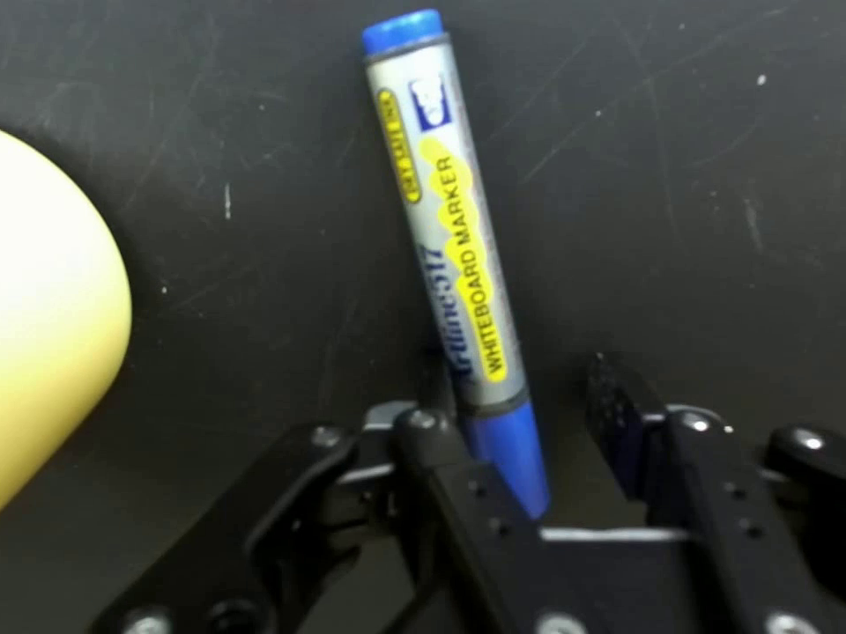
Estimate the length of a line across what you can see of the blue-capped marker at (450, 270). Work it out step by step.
Actual span ≈ 1.8 cm
Opposite edges: (423, 277), (499, 260)
Span in the image = sqrt((499 - 423)^2 + (277 - 260)^2) = 78 px
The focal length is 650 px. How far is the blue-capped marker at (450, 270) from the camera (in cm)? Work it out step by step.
Distance from the camera = focal length * actual span / span in the image = 650 * 1.8 / 78 = 15.0 cm
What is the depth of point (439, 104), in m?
0.132
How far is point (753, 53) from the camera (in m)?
0.144
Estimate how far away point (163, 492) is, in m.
0.193
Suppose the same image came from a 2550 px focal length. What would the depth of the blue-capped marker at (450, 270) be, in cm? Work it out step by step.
Distance from the camera = focal length * actual span / span in the image = 2550 * 1.8 / 78 = 58.8 cm
